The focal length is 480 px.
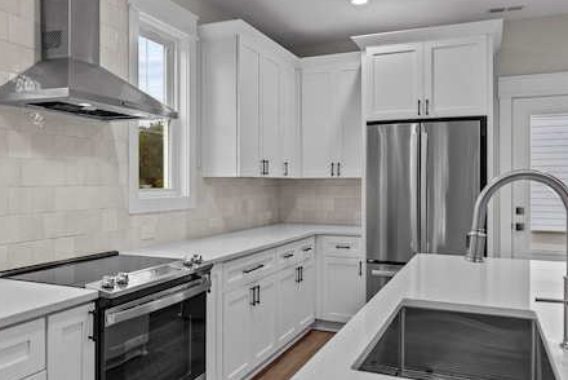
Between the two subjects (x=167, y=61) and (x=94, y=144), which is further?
(x=167, y=61)

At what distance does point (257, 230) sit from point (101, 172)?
1.82 m

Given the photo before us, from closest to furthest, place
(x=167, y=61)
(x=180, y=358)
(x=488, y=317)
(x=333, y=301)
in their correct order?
(x=488, y=317)
(x=180, y=358)
(x=167, y=61)
(x=333, y=301)

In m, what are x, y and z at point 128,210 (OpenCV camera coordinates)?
(-0.95, 0.12, 2.92)

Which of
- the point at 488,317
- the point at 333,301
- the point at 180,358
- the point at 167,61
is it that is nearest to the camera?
the point at 488,317

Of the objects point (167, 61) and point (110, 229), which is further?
point (167, 61)

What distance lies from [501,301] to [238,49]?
8.74ft

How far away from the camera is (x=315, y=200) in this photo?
503 centimetres

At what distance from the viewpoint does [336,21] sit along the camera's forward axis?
437 centimetres

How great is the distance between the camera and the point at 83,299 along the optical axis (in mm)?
1817

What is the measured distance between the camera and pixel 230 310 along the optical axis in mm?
2899

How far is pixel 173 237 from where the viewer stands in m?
3.35

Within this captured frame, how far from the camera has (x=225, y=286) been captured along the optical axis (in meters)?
2.82

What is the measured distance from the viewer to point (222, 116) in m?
3.66

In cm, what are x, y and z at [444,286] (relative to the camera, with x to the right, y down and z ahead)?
(61, 37, 187)

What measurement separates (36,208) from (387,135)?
2698 mm

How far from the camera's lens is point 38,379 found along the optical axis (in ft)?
5.45

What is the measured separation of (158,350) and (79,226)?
0.84 meters

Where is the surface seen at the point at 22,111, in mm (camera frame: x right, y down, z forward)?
(-1239, -370, 2260)

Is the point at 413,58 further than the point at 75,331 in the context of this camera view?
Yes

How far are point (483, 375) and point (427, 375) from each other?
214 millimetres

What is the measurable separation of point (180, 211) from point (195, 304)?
3.55 feet

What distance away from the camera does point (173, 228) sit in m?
3.35
